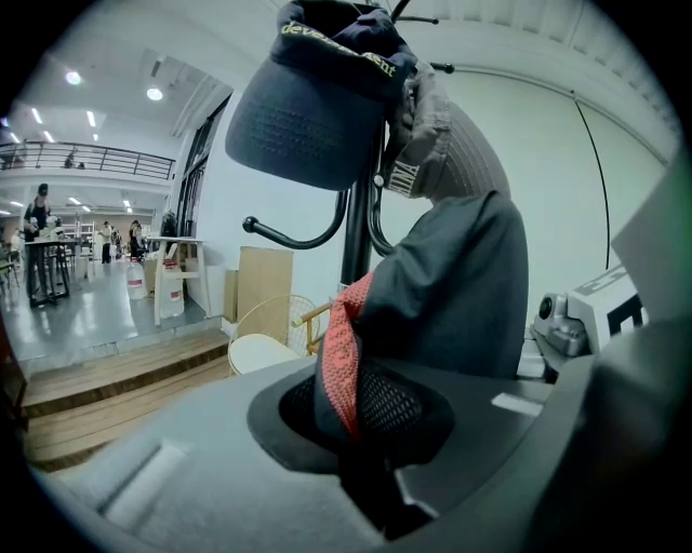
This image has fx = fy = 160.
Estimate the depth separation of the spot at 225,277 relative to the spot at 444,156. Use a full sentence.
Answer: With the spot at 444,156 set to zero depth, the spot at 225,277 sits at 125.2 cm.
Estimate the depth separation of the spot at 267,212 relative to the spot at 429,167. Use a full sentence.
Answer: With the spot at 429,167 set to zero depth, the spot at 267,212 sits at 98.0 cm.
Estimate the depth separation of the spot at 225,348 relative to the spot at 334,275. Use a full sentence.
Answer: With the spot at 334,275 set to zero depth, the spot at 225,348 sits at 21.1 cm.
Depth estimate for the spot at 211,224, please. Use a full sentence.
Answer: From the look of it, the spot at 211,224 is 149.8 cm from the camera.
